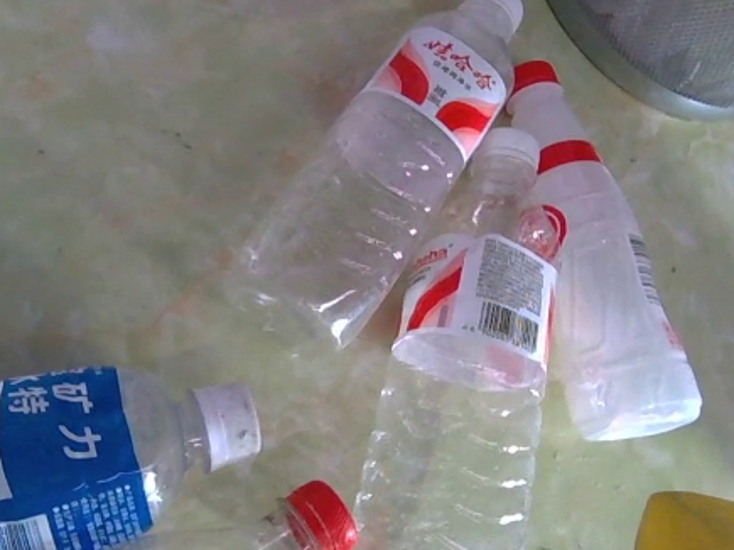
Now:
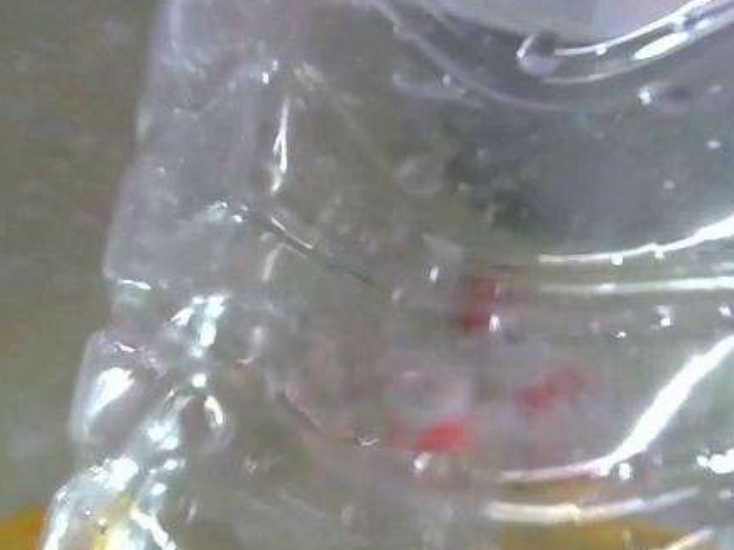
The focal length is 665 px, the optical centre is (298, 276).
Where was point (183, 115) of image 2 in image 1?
out of view
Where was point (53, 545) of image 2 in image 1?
on the gripper
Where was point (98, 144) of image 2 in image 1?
out of view
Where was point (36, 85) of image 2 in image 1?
out of view
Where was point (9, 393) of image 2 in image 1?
out of view
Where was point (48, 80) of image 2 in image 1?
out of view
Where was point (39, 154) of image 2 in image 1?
out of view
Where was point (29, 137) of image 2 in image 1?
out of view
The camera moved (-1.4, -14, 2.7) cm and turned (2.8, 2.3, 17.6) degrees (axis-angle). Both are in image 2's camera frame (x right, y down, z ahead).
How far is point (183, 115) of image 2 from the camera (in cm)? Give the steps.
In image 1: out of view, so can't triangulate
Depth: about 38.4 cm
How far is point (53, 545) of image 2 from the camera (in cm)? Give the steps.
In image 1: it moves with the camera, so can't triangulate
Depth: about 7.3 cm
